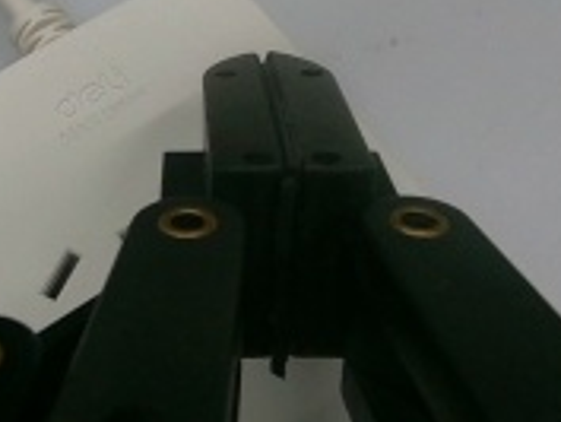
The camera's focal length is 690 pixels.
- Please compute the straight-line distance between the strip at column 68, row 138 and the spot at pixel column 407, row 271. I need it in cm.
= 7
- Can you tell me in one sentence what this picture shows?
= A black robotic gripper with its jaws together is seen from above, over a white Deli-branded device with a cord on a pale surface.
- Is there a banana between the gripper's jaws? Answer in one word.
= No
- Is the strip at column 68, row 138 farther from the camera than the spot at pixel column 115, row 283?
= Yes
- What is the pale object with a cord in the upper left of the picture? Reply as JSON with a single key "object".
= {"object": "white power strip"}
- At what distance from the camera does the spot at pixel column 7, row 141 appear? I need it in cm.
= 11
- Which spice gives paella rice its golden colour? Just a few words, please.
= Saffron
